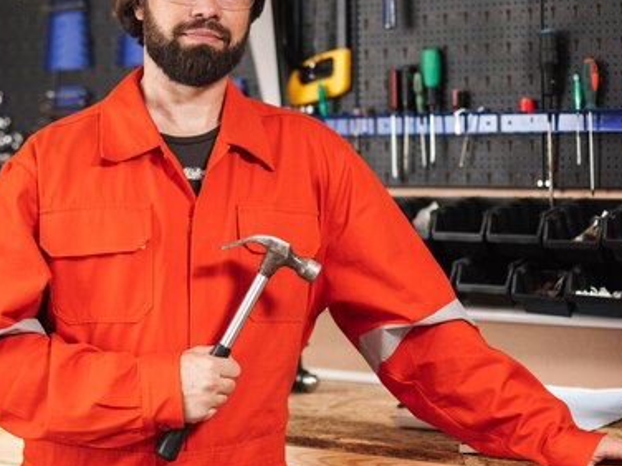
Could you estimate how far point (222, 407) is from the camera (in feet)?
7.08

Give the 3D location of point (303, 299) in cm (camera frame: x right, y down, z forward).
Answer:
(-1, 12, 225)

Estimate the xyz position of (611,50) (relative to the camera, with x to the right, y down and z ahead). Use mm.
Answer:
(750, -457, 3198)

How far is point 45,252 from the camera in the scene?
2.15 metres

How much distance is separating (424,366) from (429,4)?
57.7 inches

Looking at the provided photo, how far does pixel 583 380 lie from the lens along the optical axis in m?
3.35

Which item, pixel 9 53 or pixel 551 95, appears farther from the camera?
pixel 9 53

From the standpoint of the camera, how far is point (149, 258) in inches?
84.0

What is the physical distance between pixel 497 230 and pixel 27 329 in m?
1.39

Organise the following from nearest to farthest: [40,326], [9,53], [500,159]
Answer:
[40,326]
[500,159]
[9,53]

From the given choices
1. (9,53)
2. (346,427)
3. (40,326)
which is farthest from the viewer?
(9,53)

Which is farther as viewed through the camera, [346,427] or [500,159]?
[500,159]

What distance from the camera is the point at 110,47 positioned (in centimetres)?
402

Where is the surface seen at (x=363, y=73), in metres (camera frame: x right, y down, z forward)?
(0.15, -0.45, 3.58)

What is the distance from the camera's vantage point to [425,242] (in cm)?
320

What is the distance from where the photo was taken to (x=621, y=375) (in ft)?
10.8

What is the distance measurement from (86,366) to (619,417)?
4.16 feet

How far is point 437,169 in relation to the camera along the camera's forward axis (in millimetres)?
3479

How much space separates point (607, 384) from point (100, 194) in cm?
165

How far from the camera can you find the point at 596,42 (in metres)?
3.21

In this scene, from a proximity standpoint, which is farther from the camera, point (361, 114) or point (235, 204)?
point (361, 114)

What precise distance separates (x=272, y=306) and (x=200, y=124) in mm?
352

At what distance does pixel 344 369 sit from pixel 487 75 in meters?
0.96
